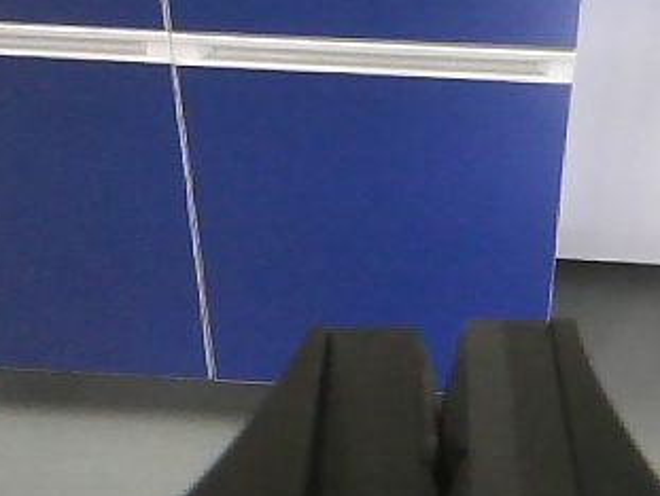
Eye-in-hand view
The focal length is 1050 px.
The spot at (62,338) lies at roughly 1.28 m from the camera.
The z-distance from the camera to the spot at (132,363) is 1.29 m.
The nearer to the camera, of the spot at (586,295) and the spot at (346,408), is the spot at (346,408).
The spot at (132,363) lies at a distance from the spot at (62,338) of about 0.08 m.
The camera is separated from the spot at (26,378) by 1.39 m.
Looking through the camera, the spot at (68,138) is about 1.10 m away.
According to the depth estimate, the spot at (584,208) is 1.45 m from the camera.
